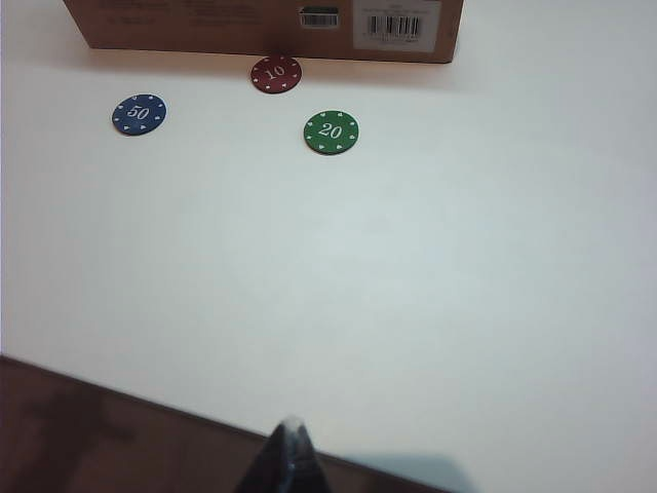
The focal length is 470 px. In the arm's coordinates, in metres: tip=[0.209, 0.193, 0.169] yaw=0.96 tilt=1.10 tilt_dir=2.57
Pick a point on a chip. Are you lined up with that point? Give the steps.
Chip: at (140, 113)
Where the gripper would land if lowered vertically: (338, 487)
Error right in the image ≈ -0.149 m
Error up in the image ≈ 0.240 m
Image right, in the arm's axes = (cos(yaw), sin(yaw)) = (cos(0.96), sin(0.96)) = (0.574, 0.819)
Image up, in the arm's axes = (-sin(yaw), cos(yaw)) = (-0.819, 0.574)
Move = error right × image right + error up × image up = -0.149 × (0.574, 0.819) + 0.240 × (-0.819, 0.574) = (-0.282, 0.016) m
New position = tip + move = (0.209, 0.193) + (-0.282, 0.016) = (-0.073, 0.209) m
Length of the move = √((-0.282)² + 0.016²) = 0.282 m
Lined up (within 0.02 m)? 0.282 ≥ 0.02, so no
